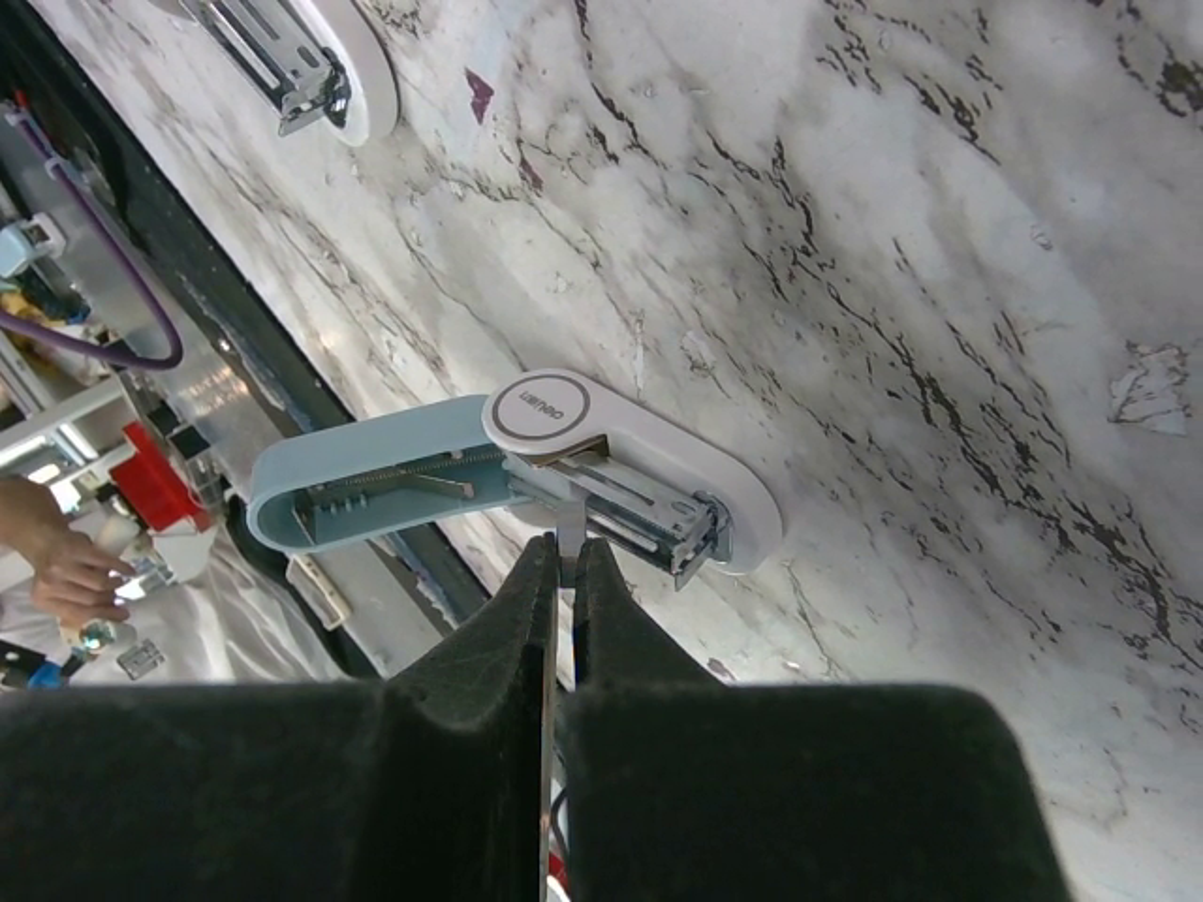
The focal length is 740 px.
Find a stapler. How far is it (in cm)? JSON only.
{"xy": [553, 440], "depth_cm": 15.2}
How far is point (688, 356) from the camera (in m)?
0.14
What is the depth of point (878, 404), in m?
0.11
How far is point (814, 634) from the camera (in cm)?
15.9
